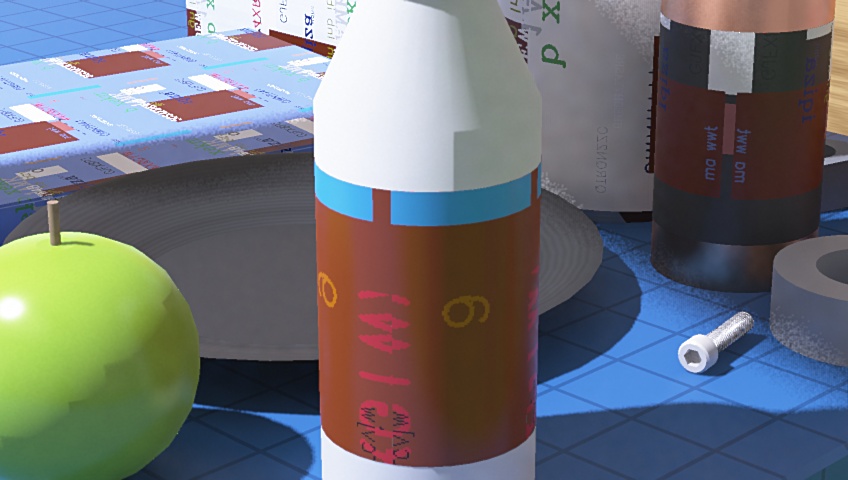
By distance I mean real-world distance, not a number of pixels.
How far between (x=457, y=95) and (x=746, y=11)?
0.536 feet

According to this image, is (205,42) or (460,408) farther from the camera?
(205,42)

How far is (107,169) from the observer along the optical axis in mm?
626

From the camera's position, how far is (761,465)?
0.45 meters

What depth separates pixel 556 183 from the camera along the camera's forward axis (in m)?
0.61

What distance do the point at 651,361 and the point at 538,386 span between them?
3.6 centimetres

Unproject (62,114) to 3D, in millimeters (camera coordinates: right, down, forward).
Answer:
(-133, -46, 689)

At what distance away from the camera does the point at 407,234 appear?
0.40 metres

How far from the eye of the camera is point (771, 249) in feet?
1.82

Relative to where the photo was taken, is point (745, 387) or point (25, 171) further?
point (25, 171)

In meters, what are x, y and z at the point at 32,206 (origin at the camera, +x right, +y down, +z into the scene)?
(-0.125, -0.011, 0.597)

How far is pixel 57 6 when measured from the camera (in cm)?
91.8

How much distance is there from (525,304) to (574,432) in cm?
6.3

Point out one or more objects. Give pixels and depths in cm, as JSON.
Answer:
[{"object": "bolt", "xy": [713, 343], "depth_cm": 50.1}]

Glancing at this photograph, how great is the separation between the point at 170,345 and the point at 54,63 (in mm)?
361

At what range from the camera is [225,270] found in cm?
56.5

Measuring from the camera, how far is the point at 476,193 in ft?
1.31

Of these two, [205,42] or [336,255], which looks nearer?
[336,255]
